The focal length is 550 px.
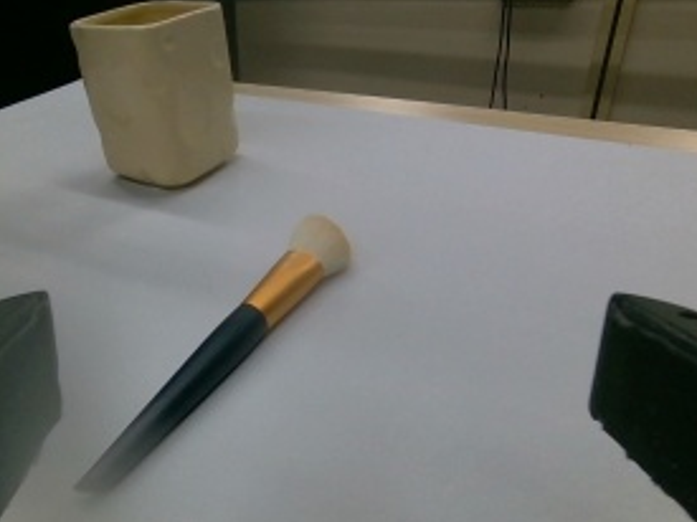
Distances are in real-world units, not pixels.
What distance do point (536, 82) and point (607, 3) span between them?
0.700ft

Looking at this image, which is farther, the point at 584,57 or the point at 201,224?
the point at 584,57

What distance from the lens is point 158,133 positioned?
13.57 inches

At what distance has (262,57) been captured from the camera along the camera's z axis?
1727mm

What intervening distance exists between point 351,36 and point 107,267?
4.740ft

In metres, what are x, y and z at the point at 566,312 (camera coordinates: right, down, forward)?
(0.094, 0.023, 0.257)

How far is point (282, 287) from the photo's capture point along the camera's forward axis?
0.25 m

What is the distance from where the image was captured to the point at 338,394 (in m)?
0.22

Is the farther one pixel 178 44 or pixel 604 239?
pixel 178 44

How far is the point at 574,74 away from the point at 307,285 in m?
1.36

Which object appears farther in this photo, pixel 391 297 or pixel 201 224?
pixel 201 224

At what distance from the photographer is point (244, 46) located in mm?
1734

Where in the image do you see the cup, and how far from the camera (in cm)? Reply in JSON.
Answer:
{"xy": [155, 89], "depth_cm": 33.0}

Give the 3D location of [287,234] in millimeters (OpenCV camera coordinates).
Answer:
(-36, -15, 318)

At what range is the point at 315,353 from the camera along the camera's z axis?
0.23m

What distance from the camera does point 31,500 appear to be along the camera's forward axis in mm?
174

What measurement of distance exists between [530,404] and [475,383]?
0.02 metres

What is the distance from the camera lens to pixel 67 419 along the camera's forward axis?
20.3cm
